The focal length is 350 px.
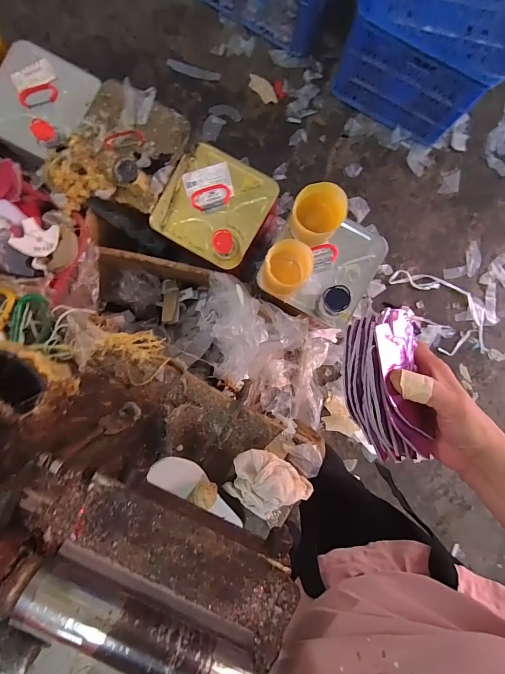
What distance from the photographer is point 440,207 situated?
1118 millimetres

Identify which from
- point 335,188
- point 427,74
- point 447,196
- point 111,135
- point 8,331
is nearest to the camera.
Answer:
point 8,331

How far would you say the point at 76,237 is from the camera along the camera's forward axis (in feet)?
2.622

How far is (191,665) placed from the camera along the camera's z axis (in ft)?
0.744

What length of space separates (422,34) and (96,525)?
1.149 m

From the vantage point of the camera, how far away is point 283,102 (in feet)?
3.769

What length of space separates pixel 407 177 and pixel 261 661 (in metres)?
1.253

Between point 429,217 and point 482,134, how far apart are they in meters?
0.307

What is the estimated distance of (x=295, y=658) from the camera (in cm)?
28.1

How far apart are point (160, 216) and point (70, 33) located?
93.3 centimetres

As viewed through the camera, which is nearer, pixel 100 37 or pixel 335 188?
pixel 335 188

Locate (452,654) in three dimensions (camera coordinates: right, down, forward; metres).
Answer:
(0.110, 0.174, 0.191)

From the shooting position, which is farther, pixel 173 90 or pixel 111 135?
pixel 173 90

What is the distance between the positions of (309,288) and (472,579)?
0.583 metres

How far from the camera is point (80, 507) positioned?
26.4 cm

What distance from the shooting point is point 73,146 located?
2.608ft

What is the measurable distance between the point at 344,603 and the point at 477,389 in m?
1.100

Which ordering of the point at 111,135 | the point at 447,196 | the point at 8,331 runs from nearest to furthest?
the point at 8,331 < the point at 111,135 < the point at 447,196

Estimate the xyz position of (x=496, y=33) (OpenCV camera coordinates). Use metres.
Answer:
(0.515, -0.640, 0.735)

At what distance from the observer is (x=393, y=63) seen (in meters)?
0.956

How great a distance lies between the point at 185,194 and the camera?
0.828 m

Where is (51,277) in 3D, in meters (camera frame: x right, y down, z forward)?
(-0.464, -0.137, 0.806)

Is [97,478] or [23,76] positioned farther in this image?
[23,76]
